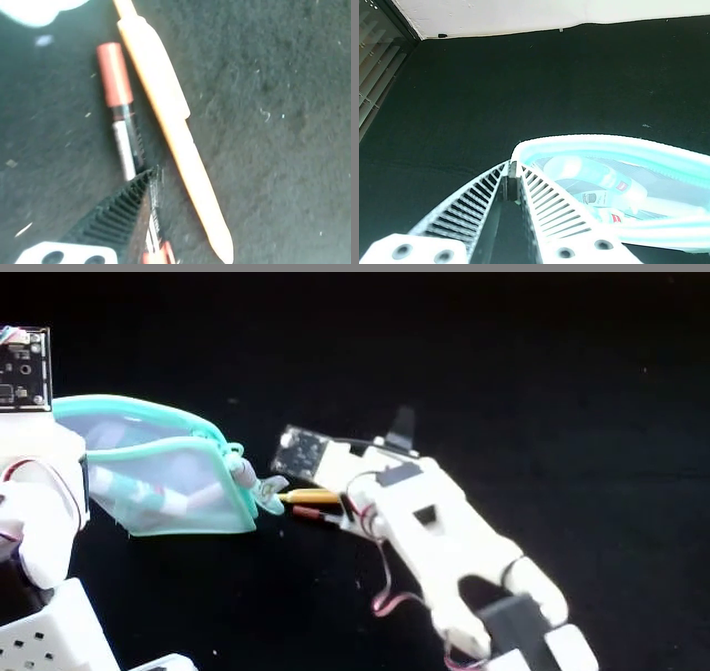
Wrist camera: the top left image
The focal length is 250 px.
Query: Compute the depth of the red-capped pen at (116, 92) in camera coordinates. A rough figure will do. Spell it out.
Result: one hundred twenty-six millimetres
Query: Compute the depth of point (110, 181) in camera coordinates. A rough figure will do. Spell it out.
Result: one hundred thirty-nine millimetres
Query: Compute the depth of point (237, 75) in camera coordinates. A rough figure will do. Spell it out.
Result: one hundred forty-one millimetres
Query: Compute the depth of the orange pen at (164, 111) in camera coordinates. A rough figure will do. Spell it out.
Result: one hundred thirty millimetres
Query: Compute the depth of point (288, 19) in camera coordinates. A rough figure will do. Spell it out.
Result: one hundred forty-one millimetres
